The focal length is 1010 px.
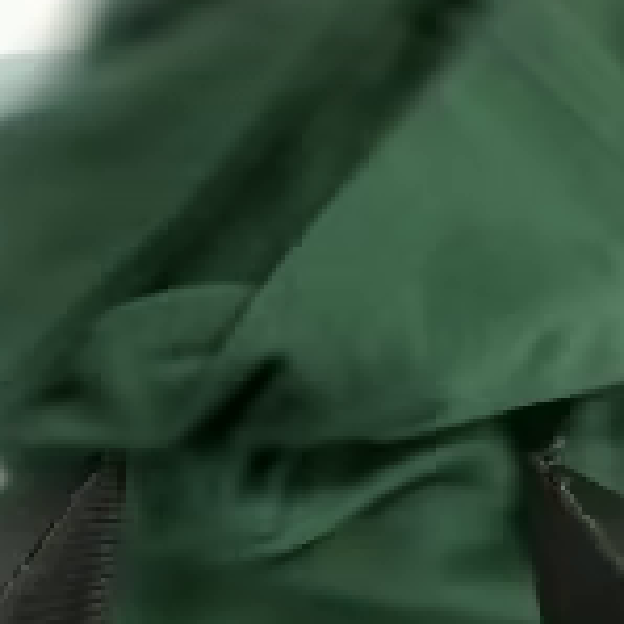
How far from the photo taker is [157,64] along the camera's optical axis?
26.1cm

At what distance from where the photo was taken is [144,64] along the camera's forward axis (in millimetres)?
260

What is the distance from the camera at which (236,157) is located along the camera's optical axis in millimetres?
272

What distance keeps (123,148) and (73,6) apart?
3.6cm

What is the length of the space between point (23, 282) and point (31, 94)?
1.83 inches

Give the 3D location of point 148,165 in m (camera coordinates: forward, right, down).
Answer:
(0.263, -0.042, -0.038)

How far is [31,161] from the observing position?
0.252m

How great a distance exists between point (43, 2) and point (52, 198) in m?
0.048

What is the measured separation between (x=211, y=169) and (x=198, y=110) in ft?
0.051

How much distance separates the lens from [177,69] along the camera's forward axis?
263 millimetres

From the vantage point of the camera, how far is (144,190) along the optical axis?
263 mm

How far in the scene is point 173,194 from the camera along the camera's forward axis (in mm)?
265

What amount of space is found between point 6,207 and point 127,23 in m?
0.056

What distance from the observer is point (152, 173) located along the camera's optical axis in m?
0.263

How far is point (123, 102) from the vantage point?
25.9 centimetres

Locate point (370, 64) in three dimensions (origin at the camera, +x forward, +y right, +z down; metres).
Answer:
(0.282, 0.016, -0.069)

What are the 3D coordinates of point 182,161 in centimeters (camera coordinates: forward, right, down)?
(26.6, -3.4, -4.0)
